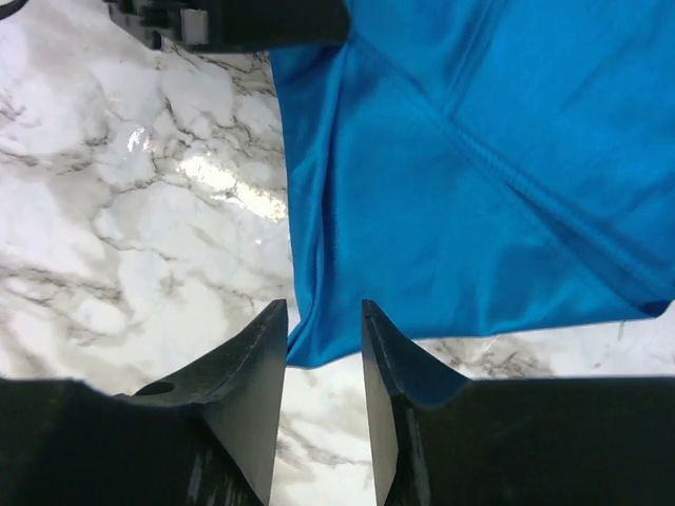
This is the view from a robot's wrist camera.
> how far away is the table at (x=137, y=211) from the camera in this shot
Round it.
Estimated at 25 cm.
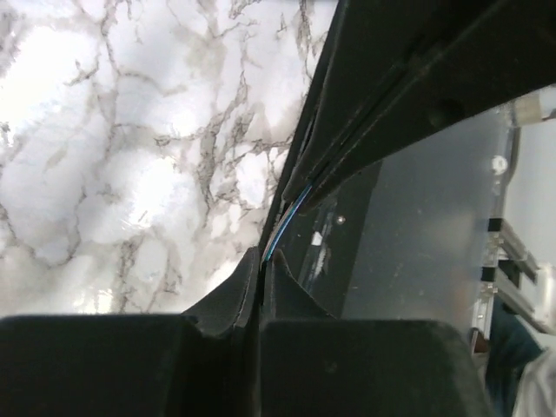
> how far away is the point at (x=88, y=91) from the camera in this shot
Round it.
Estimated at 25 cm.
